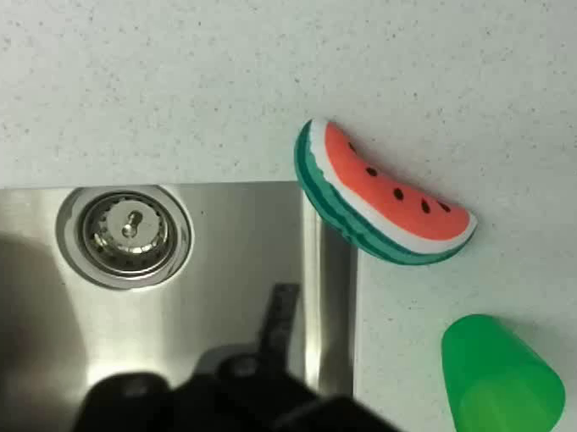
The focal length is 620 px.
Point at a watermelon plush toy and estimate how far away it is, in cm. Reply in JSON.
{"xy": [384, 202], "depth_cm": 37.3}
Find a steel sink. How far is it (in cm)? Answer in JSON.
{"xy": [234, 266], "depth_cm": 60.8}
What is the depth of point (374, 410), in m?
0.505
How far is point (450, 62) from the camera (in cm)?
39.3
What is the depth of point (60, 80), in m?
0.367
